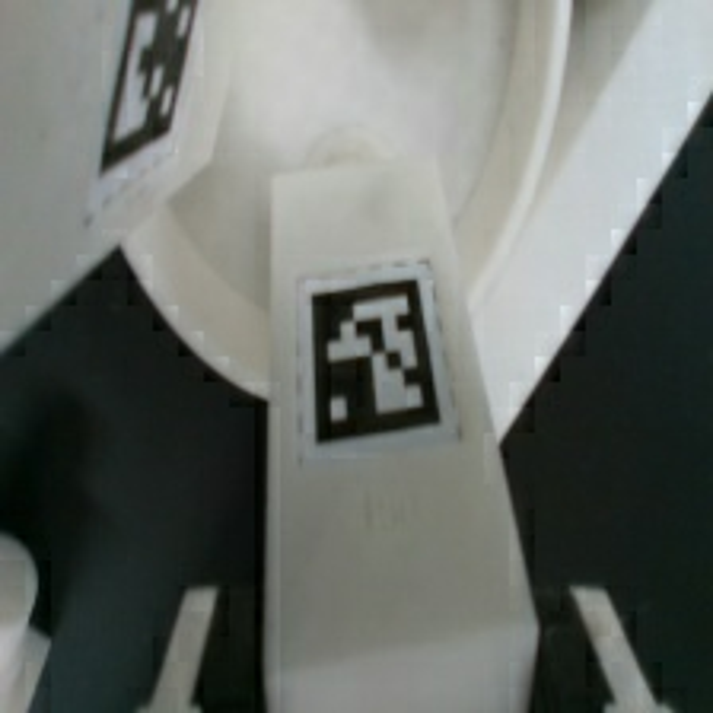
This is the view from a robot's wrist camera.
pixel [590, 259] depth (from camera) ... 12 cm
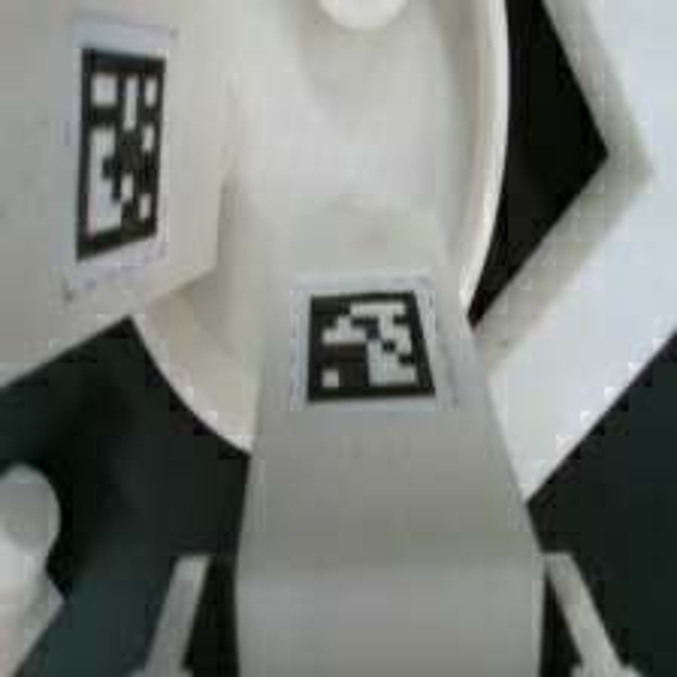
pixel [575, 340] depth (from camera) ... 11 cm
